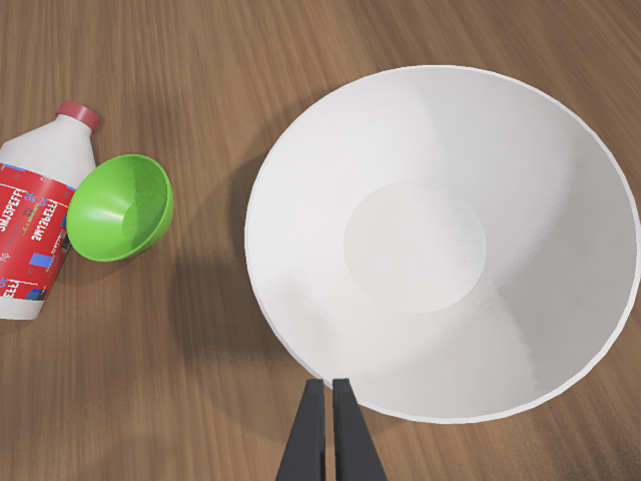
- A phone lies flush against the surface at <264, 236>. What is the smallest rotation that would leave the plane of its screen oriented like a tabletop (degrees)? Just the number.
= 60
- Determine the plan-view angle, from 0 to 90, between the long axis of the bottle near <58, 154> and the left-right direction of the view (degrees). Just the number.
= 76
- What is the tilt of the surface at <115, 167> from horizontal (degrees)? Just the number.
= 66
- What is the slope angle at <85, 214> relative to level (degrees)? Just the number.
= 61
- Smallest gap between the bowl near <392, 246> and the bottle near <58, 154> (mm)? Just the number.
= 169
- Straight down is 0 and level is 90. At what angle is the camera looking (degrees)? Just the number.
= 20
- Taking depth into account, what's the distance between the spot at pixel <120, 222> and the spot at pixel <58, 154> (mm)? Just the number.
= 67
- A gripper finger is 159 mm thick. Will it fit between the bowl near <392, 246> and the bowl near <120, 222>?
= no
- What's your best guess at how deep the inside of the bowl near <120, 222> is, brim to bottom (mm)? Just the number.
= 32
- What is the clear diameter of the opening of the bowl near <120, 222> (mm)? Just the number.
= 86
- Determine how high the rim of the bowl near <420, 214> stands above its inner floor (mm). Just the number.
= 55
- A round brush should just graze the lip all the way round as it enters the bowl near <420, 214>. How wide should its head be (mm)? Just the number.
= 203
